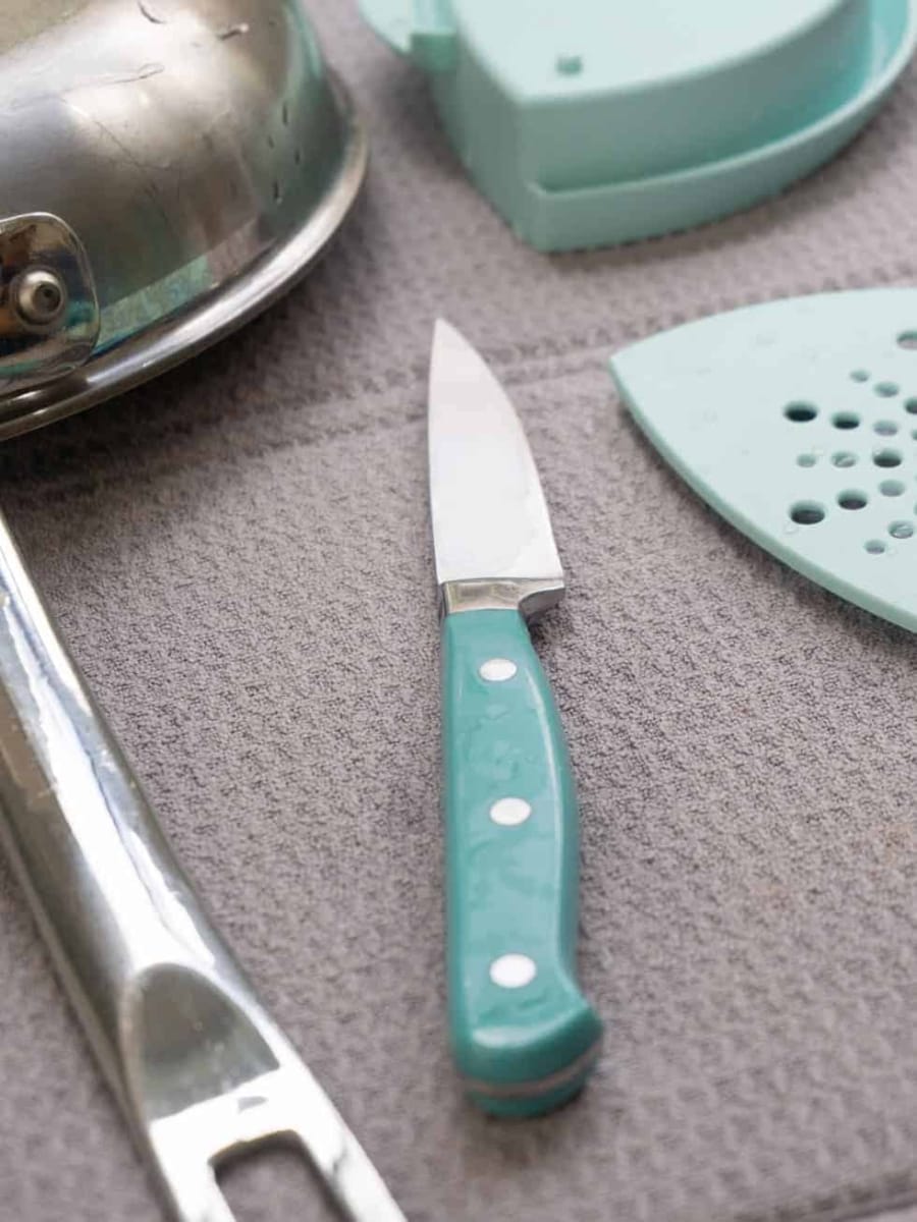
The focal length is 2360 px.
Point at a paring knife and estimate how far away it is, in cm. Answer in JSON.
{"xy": [502, 760], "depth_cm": 41.7}
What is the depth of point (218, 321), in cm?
49.4
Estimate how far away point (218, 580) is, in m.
0.48
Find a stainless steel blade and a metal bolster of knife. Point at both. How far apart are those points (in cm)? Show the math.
Stainless steel blade: pixel (483, 476), depth ≈ 48.6 cm
Metal bolster of knife: pixel (501, 595), depth ≈ 45.8 cm
Difference across the image ≈ 2.5 cm
Depth difference = 48.6 - 45.8 = 2.8 cm
Total distance = √(difference across the image² + depth difference²) = √(2.5² + 2.8²) = 3.8 cm
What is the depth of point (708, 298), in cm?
54.4
